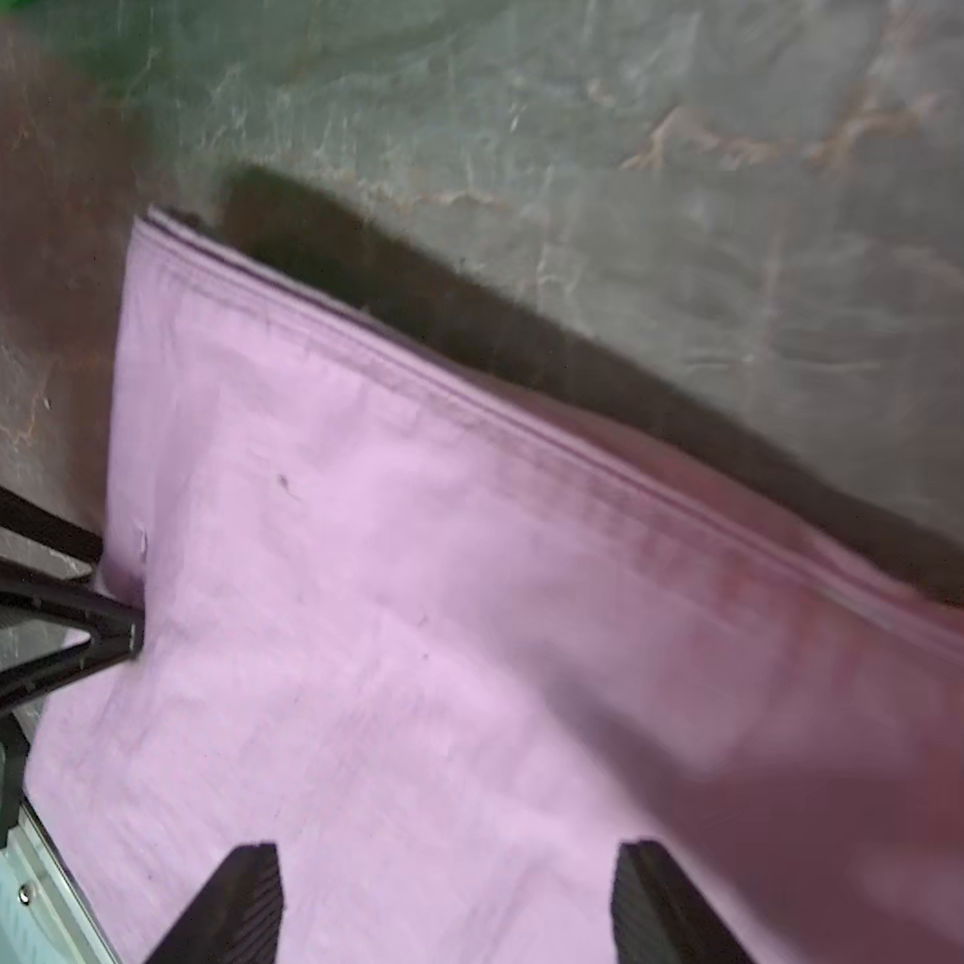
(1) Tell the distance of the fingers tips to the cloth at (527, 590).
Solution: The distance from the fingertips to the cloth at (527, 590) is 5.1cm.
